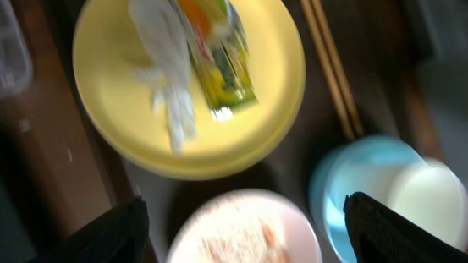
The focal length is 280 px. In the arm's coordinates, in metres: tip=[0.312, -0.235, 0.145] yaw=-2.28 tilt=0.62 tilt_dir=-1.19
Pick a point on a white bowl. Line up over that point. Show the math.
White bowl: pixel (263, 200)
Spot straight below the gripper: (191, 165)
Gap right in the image ≈ 0.054 m
Gap up in the image ≈ -0.026 m
Image right, in the arm's axes = (cos(yaw), sin(yaw)) = (cos(-2.28), sin(-2.28)) = (-0.651, -0.759)
Image up, in the arm's axes = (-sin(yaw), cos(yaw)) = (0.759, -0.651)
Move = gap right × image right + gap up × image up = 0.054 × (-0.651, -0.759) + (-0.026) × (0.759, -0.651) = (-0.055, -0.024) m
New position = tip + move = (0.312, -0.235) + (-0.055, -0.024) = (0.257, -0.259) m
Distance to move = √((-0.055)² + (-0.024)²) = 0.060 m
Lined up before moving (within 0.02 m)? 0.060 ≥ 0.02, so no
